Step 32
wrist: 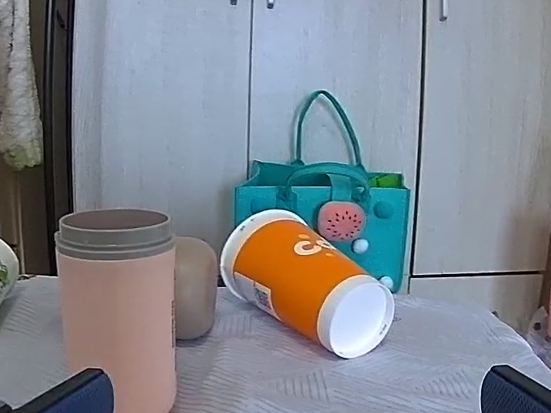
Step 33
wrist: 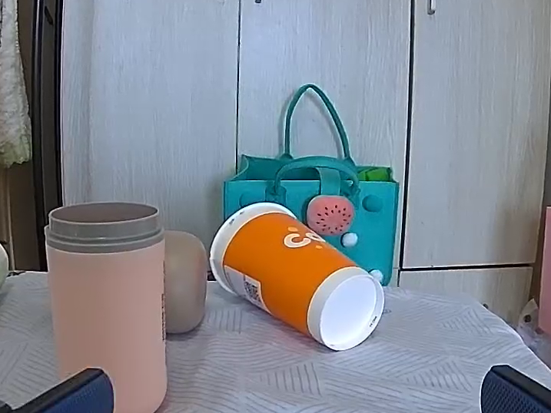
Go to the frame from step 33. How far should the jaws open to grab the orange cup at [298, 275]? 7.1 centimetres
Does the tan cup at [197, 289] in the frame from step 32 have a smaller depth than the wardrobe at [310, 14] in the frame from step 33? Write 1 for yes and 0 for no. 1
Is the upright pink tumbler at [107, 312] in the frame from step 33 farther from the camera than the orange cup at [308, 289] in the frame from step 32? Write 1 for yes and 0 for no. 0
